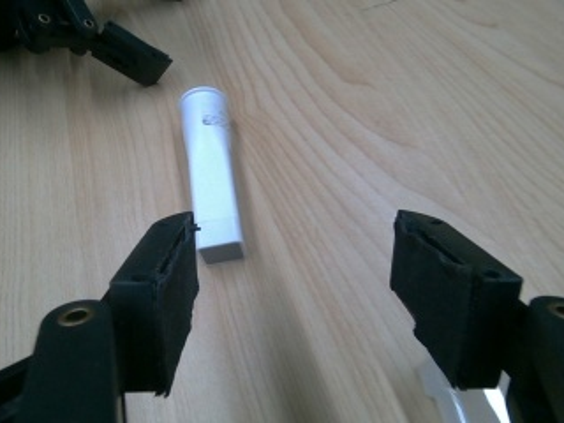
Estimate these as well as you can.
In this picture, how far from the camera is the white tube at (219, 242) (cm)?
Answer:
Around 15.5 cm.
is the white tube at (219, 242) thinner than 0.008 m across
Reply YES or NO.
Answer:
NO.
